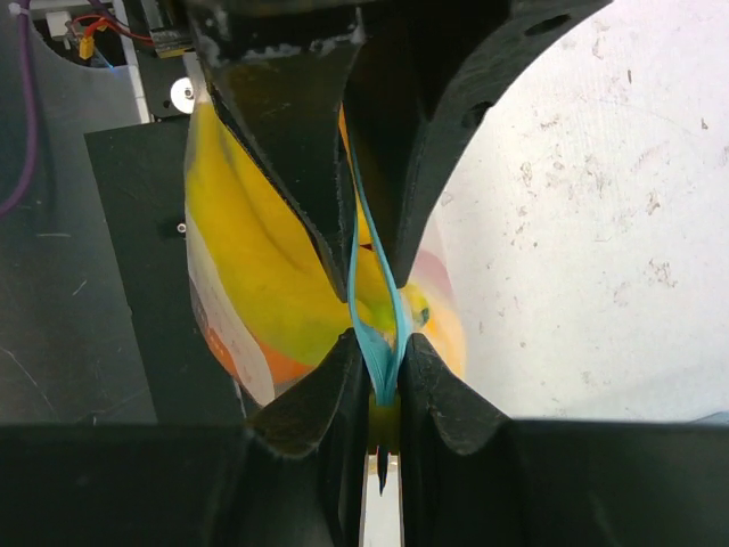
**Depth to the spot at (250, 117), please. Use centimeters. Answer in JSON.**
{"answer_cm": 8.4}

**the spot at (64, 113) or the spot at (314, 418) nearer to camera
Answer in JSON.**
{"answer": "spot at (314, 418)"}

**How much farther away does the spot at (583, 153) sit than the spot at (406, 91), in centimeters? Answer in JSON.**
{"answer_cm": 34.6}

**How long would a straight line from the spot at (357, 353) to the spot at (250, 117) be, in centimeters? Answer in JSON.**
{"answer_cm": 5.9}

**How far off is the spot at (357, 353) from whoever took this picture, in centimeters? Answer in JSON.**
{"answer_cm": 11.7}

